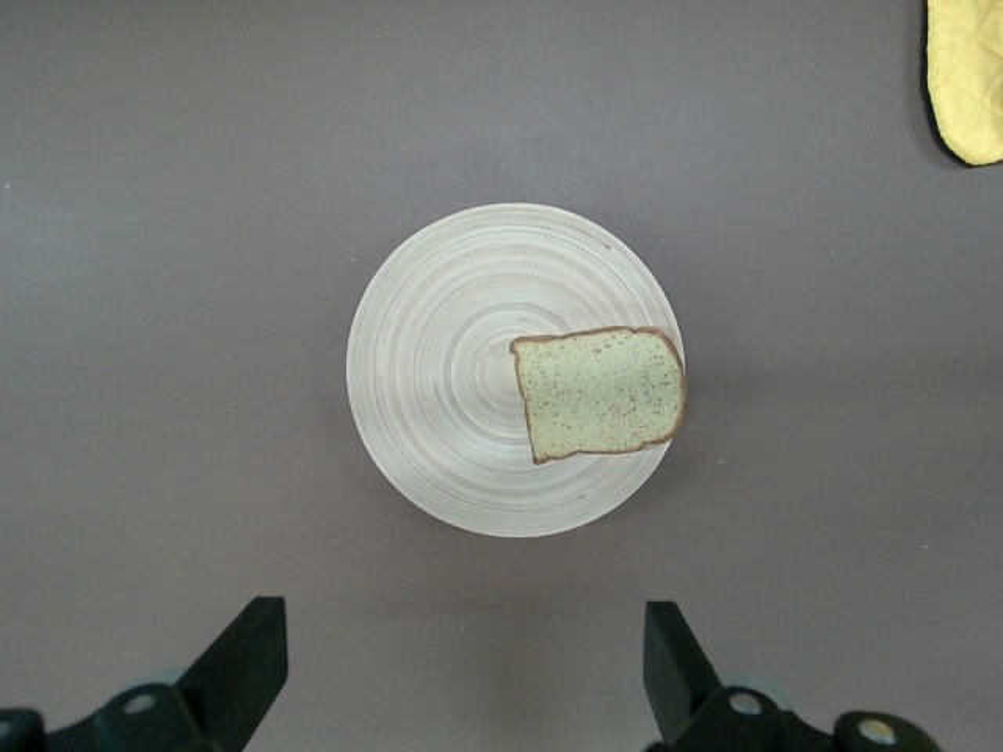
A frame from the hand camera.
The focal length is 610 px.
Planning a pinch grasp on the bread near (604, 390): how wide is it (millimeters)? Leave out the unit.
139
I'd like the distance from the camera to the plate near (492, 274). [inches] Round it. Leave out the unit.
21
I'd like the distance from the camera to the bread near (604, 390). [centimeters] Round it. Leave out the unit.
52
